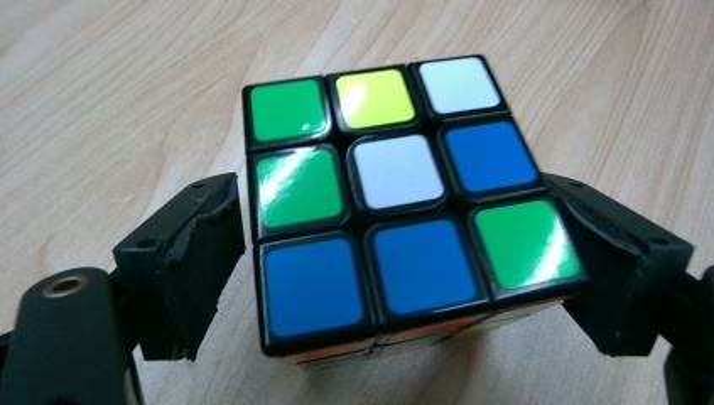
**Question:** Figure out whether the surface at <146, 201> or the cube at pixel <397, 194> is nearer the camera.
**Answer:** cube at pixel <397, 194>

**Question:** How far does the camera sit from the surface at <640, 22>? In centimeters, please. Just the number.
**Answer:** 17.3

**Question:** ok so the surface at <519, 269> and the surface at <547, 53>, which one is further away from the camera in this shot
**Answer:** surface at <547, 53>

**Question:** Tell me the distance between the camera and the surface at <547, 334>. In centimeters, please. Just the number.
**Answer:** 10.9

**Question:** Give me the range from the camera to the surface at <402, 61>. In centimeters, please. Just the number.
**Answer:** 15.9

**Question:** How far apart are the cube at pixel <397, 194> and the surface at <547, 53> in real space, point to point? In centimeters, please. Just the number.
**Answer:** 13.8

